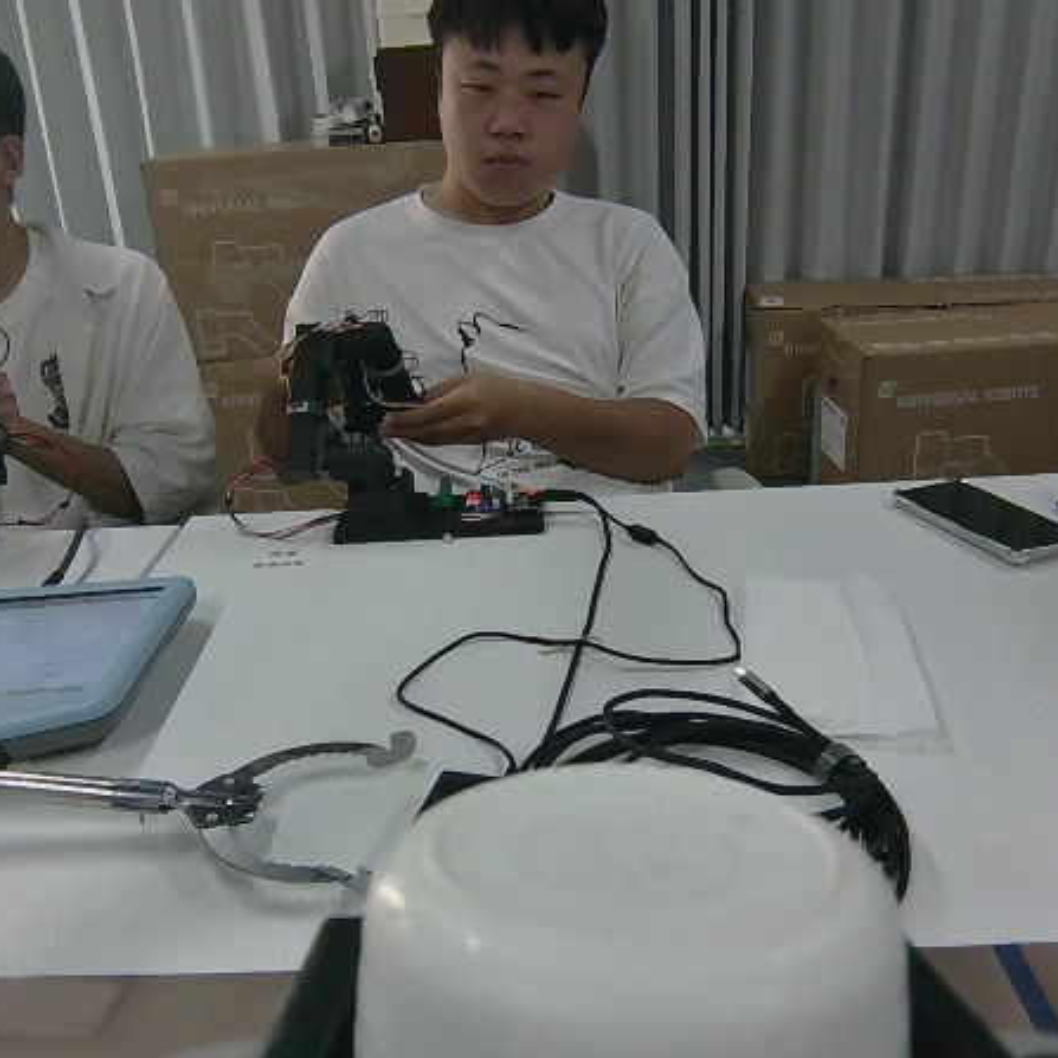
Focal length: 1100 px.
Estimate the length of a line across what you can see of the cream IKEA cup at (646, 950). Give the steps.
Real size ≈ 5.9 cm
Opposite edges: (363, 950), (905, 950)
Size in pixels = 905 − 363 = 542 px
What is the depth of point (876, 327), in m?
2.679
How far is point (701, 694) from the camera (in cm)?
70.3
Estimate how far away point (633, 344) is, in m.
1.407
